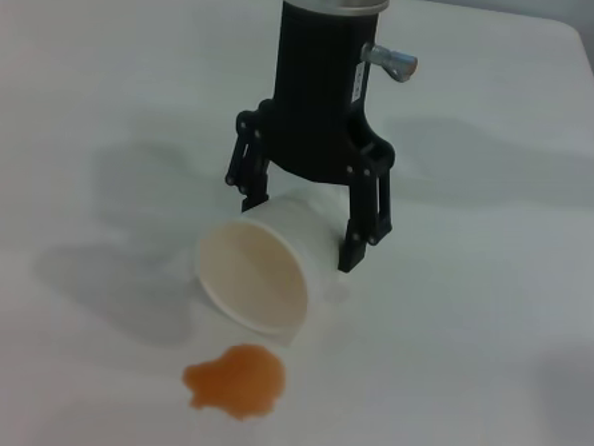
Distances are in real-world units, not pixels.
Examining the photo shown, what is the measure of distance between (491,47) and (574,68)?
8.2 cm

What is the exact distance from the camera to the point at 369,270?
20.22 inches

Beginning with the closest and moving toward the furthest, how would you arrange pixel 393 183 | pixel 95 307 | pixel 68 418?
pixel 68 418
pixel 95 307
pixel 393 183

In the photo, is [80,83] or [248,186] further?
[80,83]

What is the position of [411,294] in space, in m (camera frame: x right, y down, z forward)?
(0.070, 0.044, 0.500)

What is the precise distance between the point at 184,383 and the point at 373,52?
19.4 centimetres

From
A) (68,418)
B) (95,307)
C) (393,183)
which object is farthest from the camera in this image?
(393,183)

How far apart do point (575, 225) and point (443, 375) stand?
0.639 ft

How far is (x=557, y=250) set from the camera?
0.555 metres

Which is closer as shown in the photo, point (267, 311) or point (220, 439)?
point (220, 439)

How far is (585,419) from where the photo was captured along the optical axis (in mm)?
438

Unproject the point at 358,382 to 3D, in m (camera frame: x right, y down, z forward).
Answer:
(0.033, 0.085, 0.438)

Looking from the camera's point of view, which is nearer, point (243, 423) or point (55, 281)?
point (243, 423)

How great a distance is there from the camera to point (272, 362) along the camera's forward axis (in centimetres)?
44.2

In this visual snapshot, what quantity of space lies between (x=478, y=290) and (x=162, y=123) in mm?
271

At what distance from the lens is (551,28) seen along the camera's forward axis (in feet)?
2.852

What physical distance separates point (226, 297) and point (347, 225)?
0.268 feet

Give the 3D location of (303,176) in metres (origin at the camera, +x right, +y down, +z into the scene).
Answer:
(0.004, -0.025, 0.443)

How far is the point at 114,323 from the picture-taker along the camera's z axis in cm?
45.0

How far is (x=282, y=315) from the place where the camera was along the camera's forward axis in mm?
457

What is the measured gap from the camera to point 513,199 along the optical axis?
0.598m

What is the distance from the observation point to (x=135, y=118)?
24.56 inches

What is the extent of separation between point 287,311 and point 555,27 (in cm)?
56.9
